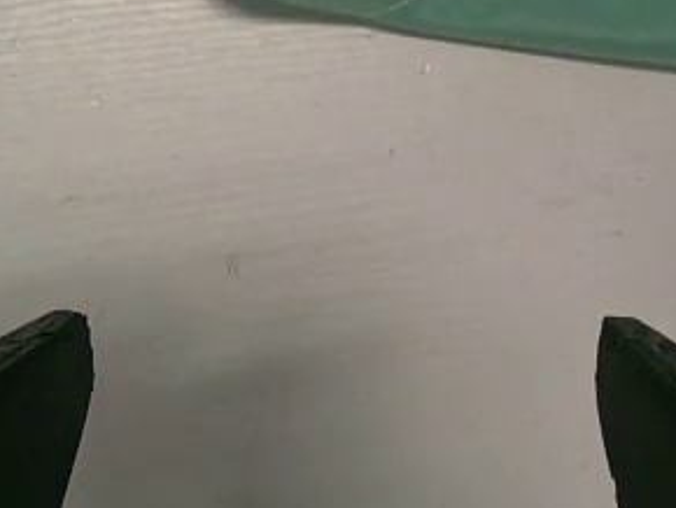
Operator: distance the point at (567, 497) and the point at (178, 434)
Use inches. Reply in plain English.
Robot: It comes to 5.1 inches.
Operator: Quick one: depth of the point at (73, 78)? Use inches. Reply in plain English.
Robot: About 9.8 inches.
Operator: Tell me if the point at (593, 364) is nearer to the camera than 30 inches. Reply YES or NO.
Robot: YES
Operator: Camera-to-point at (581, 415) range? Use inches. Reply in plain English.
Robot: 11.8 inches.
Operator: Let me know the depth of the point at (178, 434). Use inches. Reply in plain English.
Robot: Roughly 10.7 inches from the viewpoint.
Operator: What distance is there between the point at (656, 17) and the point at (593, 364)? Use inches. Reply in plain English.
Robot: They're about 4.4 inches apart.
